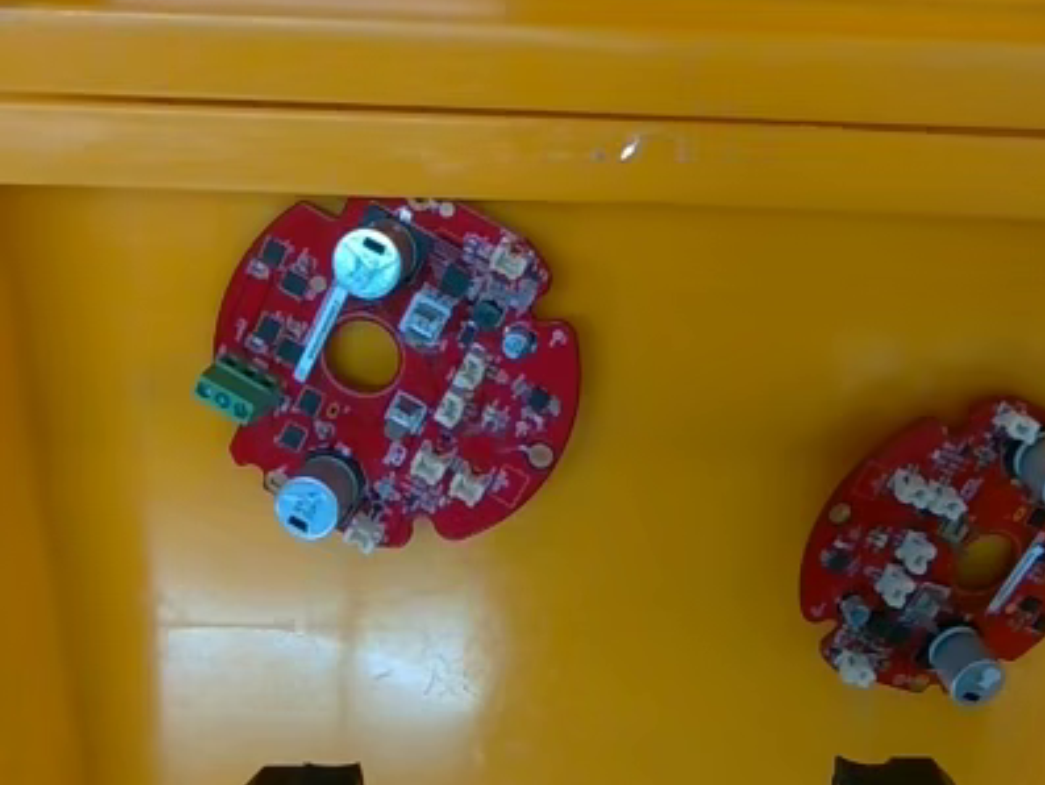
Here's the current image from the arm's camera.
the depth at the circuit board located at <475, 404>? Use inches. -> Approximately 10.0in.
To grasp the circuit board located at <475, 404>, what opening width is needed? Use inches. -> Approximately 3.6in.
